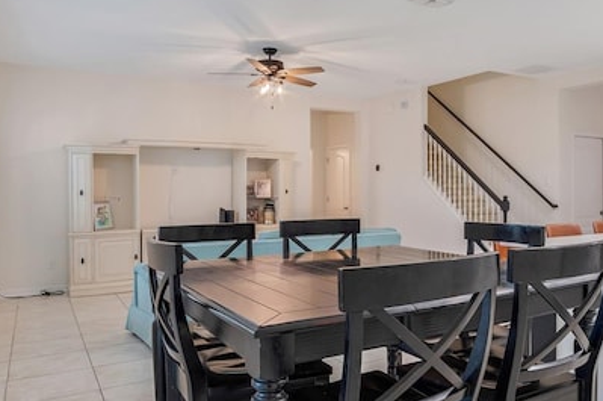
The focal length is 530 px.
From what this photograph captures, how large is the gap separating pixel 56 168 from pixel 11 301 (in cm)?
170

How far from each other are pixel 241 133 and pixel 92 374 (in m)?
4.88

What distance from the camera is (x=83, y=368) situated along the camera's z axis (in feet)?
12.9

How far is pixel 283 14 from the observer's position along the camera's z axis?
468cm

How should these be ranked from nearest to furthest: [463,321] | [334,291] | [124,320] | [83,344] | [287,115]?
[463,321], [334,291], [83,344], [124,320], [287,115]

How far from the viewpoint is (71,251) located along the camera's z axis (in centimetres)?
672

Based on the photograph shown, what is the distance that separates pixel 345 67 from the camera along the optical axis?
661cm

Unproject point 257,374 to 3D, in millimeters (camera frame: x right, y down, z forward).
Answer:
(-110, 458, 1413)

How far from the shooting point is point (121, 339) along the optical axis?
15.2ft

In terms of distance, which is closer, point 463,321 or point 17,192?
point 463,321

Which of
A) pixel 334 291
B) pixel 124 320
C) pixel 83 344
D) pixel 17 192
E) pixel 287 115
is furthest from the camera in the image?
pixel 287 115

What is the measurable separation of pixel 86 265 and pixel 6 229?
3.55 feet

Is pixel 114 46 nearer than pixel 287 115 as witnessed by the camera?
Yes

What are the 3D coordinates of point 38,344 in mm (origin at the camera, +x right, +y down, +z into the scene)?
(-2116, 1173, 4621)

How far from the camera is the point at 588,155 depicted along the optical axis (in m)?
7.11

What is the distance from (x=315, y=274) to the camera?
2203mm

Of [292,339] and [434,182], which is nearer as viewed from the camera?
[292,339]

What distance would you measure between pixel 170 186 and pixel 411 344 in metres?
6.93

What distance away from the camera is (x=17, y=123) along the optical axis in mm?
6982

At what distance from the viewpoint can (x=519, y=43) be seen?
5.31 m

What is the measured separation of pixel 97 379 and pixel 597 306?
3.16 meters

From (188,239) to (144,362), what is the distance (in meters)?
1.60

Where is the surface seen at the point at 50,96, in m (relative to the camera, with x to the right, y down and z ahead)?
(-3.12, -1.32, 7.13)
